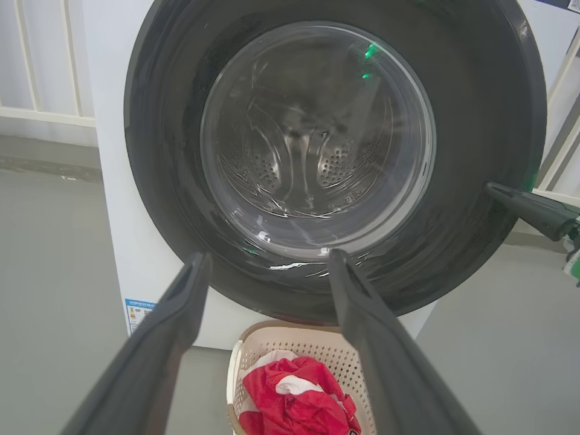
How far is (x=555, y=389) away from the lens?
72.7 centimetres

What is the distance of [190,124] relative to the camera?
41.7 centimetres

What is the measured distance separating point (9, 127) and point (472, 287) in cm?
209.4

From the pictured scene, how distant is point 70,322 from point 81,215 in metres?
0.54

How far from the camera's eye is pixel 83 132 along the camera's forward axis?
1.28m

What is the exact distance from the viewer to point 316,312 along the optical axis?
0.50 metres

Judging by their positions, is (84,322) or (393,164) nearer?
(393,164)

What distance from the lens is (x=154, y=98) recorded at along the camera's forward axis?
37.5 cm

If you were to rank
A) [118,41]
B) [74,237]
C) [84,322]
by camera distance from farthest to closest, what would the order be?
[74,237], [84,322], [118,41]

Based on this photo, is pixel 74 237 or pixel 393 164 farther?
pixel 74 237

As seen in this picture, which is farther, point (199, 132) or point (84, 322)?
point (84, 322)

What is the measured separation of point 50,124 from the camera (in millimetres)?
1260

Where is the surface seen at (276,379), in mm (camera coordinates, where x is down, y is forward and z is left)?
(272, 477, 22)

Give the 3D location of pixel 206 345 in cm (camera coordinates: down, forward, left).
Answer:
(28.8, 63.0, 18.6)

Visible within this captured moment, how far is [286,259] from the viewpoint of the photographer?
19.67 inches

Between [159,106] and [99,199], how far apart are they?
97.5 centimetres

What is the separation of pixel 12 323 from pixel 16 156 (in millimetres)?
933

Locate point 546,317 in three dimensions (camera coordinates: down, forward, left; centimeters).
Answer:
(33.5, 99.2, -86.0)

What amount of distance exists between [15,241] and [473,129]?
1.22m

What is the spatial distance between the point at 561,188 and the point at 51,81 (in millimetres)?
2534

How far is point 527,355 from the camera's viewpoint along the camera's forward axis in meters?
0.82

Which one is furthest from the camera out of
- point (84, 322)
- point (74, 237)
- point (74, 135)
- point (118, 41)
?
point (74, 135)

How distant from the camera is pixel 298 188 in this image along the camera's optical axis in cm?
51.2
